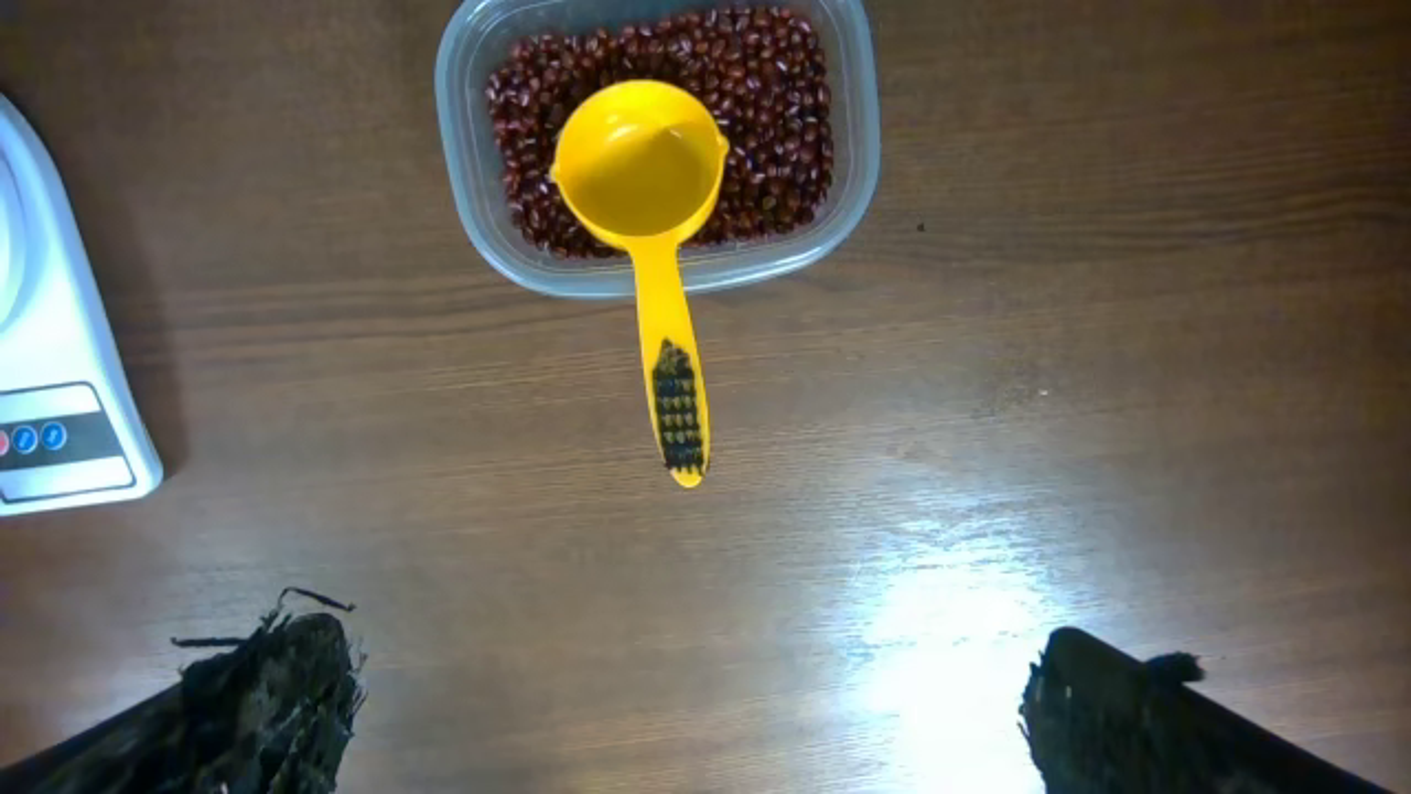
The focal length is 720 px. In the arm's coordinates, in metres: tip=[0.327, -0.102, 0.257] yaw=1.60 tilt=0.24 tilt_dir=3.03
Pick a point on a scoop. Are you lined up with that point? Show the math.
Scoop: pixel (640, 166)
Where the gripper would land: (685, 404)
Gap right in the picture ≈ -0.017 m
Gap up in the picture ≈ 0.087 m
Picture right, in the arm's axes = (cos(yaw), sin(yaw)) = (cos(1.60), sin(1.60)) = (-0.029, 1.000)
Picture up, in the arm's axes = (-sin(yaw), cos(yaw)) = (-1.000, -0.029)
Move = gap right × picture right + gap up × picture up = -0.017 × (-0.029, 1.000) + 0.087 × (-1.000, -0.029) = (-0.087, -0.020) m
Target = tip + move = (0.327, -0.102) + (-0.087, -0.020) = (0.240, -0.122) m
Distance to move = √((-0.087)² + (-0.020)²) = 0.089 m
Lined up (within 0.02 m)? 0.089 ≥ 0.02, so no
